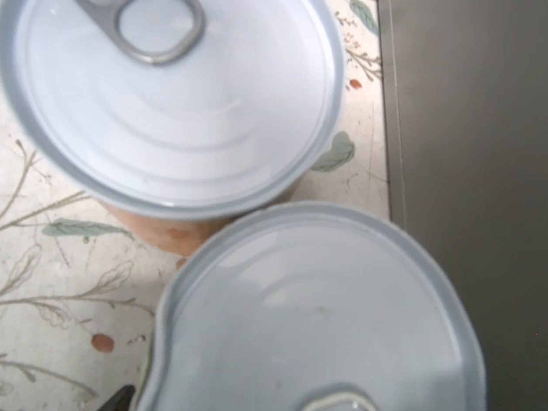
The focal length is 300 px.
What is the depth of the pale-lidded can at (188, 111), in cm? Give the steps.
Real size ≈ 6.9 cm
Opposite edges: (14, 111), (340, 111)
Size in pixels = 340 − 14 = 326 px
Distance from the camera = focal length × real size ÷ size in pixels = 300 × 6.9 ÷ 326 = 6.3 cm
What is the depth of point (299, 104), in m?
0.071
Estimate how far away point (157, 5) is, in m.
0.069
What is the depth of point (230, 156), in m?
0.066
